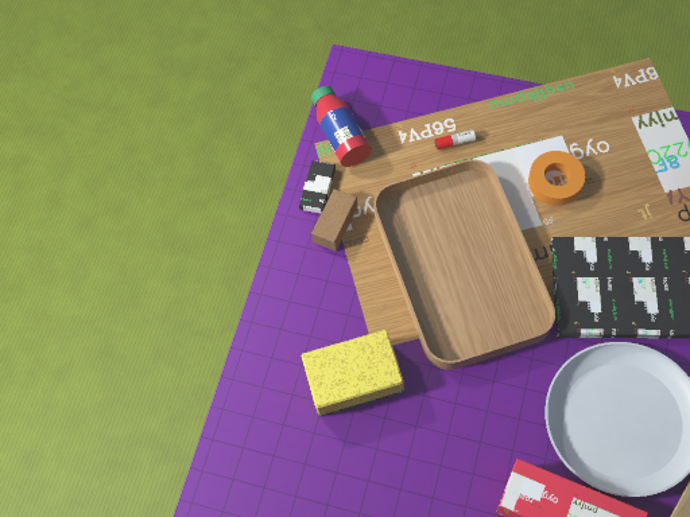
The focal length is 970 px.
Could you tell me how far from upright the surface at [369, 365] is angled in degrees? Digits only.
90
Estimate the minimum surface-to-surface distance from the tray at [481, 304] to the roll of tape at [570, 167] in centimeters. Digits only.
4
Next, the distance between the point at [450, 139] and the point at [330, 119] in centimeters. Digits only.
15
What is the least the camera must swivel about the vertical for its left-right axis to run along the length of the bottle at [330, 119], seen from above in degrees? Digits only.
65
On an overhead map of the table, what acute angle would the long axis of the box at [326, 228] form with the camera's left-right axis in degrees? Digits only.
66
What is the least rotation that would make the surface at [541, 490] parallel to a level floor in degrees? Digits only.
0
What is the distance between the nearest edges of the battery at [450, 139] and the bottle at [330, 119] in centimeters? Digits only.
8
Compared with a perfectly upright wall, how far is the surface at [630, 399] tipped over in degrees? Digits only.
90
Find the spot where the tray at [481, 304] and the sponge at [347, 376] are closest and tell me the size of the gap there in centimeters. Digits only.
4
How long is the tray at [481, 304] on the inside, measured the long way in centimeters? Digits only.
23
